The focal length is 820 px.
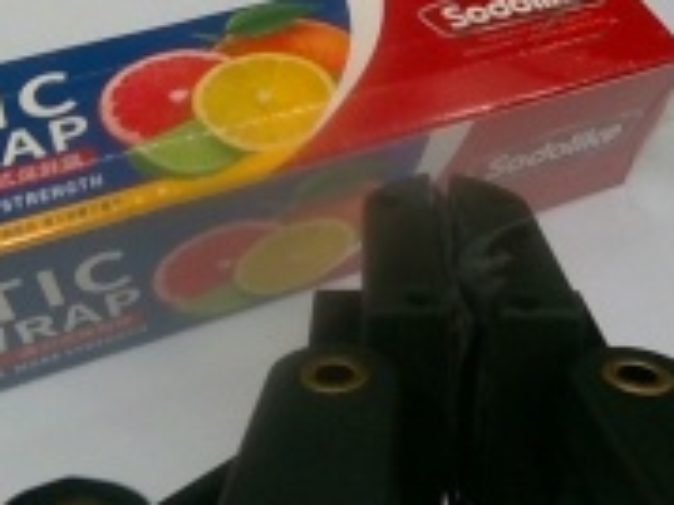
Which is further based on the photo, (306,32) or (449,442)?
(306,32)

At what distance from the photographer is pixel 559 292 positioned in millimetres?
82

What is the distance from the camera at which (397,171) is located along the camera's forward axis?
0.602 feet

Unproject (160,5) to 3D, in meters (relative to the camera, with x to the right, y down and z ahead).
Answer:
(-0.060, -0.084, 0.276)

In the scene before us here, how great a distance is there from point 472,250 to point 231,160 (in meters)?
0.085

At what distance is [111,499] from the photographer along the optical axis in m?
0.063

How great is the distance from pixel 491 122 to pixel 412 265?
0.102m

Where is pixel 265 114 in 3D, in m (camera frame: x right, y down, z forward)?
(-0.015, -0.029, 0.170)

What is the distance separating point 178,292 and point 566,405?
13.1cm

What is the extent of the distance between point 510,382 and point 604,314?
15.2cm

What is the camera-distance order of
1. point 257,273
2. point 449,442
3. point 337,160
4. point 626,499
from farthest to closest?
point 257,273 > point 337,160 > point 449,442 > point 626,499

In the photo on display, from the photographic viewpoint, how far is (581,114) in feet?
0.634

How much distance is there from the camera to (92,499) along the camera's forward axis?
6.3cm

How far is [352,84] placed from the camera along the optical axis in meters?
0.176

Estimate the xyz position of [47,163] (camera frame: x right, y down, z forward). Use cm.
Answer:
(-5.6, -1.7, 16.0)

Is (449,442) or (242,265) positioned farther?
(242,265)

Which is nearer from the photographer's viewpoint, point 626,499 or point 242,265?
point 626,499

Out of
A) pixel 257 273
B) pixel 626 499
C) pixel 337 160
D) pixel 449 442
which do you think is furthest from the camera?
pixel 257 273

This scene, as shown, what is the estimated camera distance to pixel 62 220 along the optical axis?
6.17 inches

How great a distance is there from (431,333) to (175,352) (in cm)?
13.9

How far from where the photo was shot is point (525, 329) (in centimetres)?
7.8

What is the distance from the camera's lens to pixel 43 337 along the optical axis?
18.6 cm
